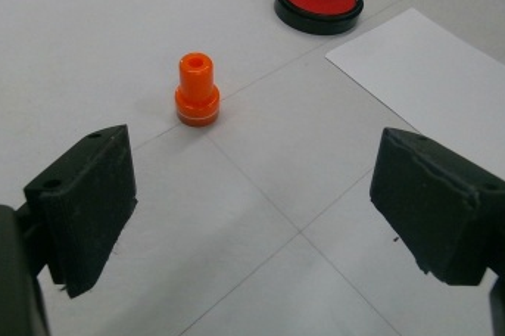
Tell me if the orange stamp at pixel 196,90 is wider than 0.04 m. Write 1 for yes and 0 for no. 0
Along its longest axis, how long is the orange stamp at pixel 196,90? 0.040 m
